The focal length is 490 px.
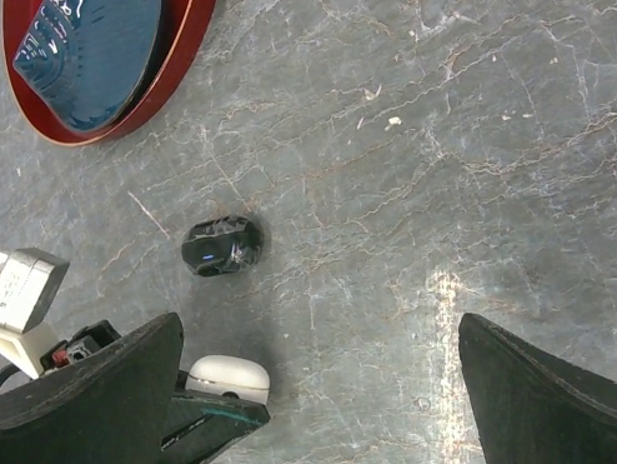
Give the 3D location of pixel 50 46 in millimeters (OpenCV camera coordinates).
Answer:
(-238, -171, 465)

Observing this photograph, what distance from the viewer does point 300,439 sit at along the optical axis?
319 millimetres

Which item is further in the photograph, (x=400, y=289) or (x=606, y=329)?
(x=400, y=289)

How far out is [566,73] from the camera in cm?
23.9

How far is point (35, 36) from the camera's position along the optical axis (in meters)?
0.47

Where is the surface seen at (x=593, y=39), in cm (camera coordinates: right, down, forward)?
(13.8, -9.3, 23.3)

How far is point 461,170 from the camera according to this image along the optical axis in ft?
0.88

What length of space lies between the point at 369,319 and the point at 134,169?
10.10 inches

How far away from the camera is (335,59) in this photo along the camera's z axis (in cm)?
31.8

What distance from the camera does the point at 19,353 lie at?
0.868 ft

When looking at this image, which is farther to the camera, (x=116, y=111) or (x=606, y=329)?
(x=116, y=111)

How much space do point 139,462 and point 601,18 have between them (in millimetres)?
267

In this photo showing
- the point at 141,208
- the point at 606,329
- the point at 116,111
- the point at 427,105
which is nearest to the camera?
the point at 606,329

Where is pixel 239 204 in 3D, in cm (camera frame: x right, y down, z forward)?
(-5.0, -2.0, 36.0)

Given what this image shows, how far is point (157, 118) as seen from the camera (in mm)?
417

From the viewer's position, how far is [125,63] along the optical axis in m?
0.41

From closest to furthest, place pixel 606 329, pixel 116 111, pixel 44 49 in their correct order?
pixel 606 329 < pixel 116 111 < pixel 44 49

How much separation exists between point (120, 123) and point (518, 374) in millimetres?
383

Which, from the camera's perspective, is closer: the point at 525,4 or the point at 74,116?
the point at 525,4

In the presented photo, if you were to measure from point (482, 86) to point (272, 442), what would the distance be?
0.26 meters

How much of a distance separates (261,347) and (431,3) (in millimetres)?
243

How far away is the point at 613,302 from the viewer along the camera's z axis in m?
0.22

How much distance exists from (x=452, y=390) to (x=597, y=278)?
95mm
